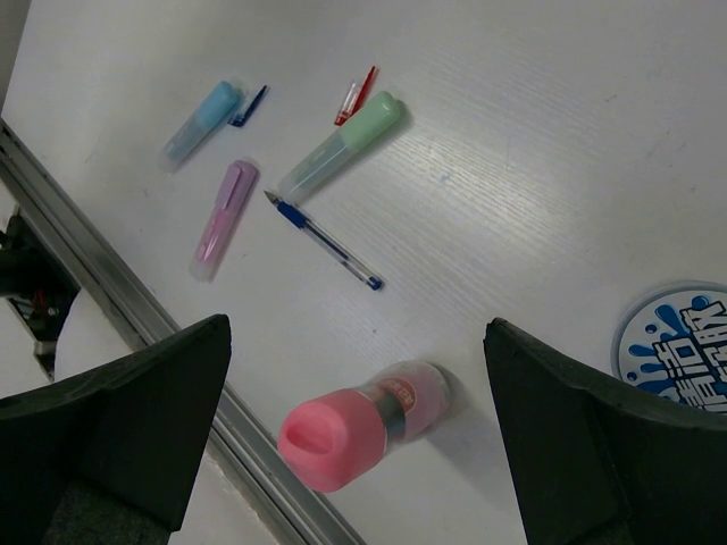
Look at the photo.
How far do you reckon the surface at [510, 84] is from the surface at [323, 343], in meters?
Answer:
Roughly 0.228 m in a straight line.
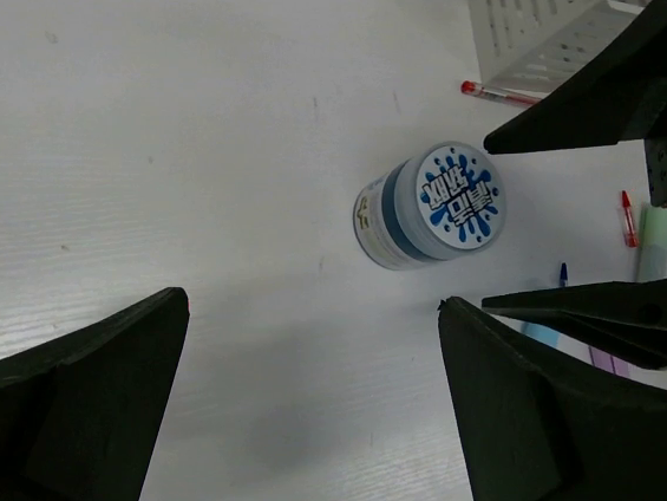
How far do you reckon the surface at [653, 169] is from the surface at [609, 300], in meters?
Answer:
Roughly 0.097 m in a straight line.
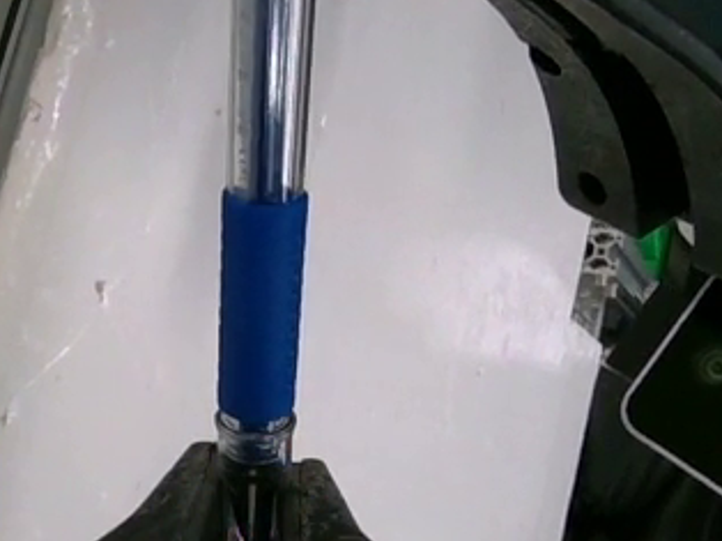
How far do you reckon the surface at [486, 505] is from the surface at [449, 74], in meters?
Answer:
Roughly 0.283 m in a straight line.
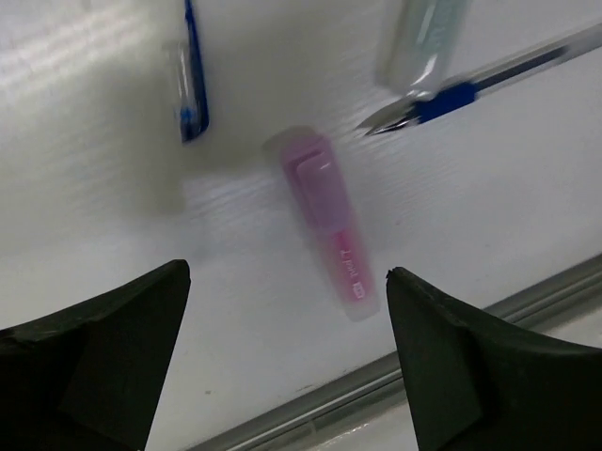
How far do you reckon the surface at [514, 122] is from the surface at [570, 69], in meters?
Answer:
Roughly 0.035 m in a straight line.
